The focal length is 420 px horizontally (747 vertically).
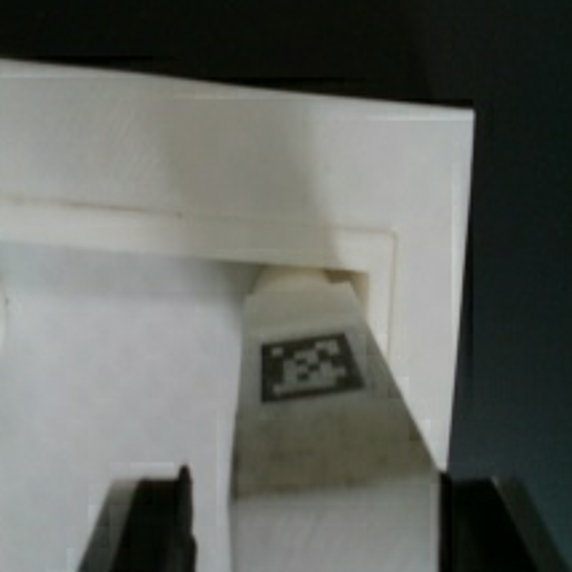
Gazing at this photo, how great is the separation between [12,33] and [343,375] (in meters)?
0.122

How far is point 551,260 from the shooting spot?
15.5 cm

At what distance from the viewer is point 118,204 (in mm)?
115

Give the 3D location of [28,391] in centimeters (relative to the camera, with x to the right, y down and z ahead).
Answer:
(-9.0, 2.1, 14.7)

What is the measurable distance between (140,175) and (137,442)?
6.3 cm

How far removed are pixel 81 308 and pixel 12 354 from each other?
0.026 metres

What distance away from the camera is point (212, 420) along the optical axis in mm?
153

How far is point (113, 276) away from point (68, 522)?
2.20 inches

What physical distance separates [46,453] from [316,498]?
127 mm

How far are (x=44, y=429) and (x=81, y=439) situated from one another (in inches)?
0.51

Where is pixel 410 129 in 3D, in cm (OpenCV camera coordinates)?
(3.5, -2.5, 11.8)

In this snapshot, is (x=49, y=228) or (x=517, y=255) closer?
(x=49, y=228)

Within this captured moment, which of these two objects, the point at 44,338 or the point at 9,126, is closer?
the point at 9,126

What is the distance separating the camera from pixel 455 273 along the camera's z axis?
124mm

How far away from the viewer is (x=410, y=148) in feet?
0.390

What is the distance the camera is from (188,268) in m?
0.145

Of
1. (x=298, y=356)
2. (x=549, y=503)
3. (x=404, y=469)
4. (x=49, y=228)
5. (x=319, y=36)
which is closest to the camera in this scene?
(x=404, y=469)

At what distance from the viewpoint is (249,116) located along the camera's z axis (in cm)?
11.4

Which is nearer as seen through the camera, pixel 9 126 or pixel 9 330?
pixel 9 126

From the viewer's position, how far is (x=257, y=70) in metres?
0.139

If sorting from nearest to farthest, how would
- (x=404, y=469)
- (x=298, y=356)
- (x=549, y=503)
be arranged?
1. (x=404, y=469)
2. (x=298, y=356)
3. (x=549, y=503)

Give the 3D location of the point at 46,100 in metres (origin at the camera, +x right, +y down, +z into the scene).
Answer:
(-0.062, -0.027, 0.111)

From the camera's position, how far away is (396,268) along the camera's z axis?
0.123m
